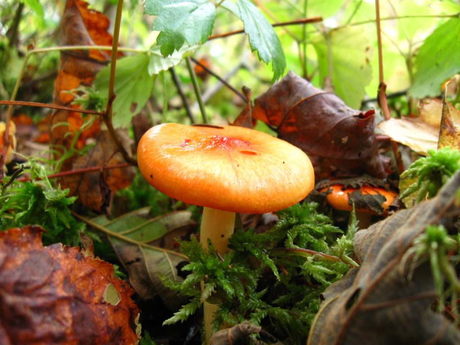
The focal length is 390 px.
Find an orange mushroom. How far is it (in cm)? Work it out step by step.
Location: (224, 173)
Edge pixels: (137, 158), (312, 187)
Size in pixels = √((312 − 137)² + (187 − 158)²) = 177 px
Physical size ≈ 5.1 cm
Depth = focal length × physical size ÷ size in pixels = 390 × 5.1 ÷ 177 = 11.2 cm
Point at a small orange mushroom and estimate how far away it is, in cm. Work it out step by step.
Location: (361, 200)
Edge pixels: (319, 192), (389, 205)
Size in pixels = √((389 − 319)² + (205 − 192)²) = 71 px
Physical size ≈ 2.5 cm
Depth = focal length × physical size ÷ size in pixels = 390 × 2.5 ÷ 71 = 13.7 cm
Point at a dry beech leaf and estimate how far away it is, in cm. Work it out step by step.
Location: (320, 126)
Edge pixels: (265, 92), (385, 175)
Size in pixels = √((385 − 265)² + (175 − 92)²) = 146 px
Physical size ≈ 5.5 cm
Depth = focal length × physical size ÷ size in pixels = 390 × 5.5 ÷ 146 = 14.7 cm
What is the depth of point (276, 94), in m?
0.157
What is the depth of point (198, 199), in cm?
10.5
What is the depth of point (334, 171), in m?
0.149
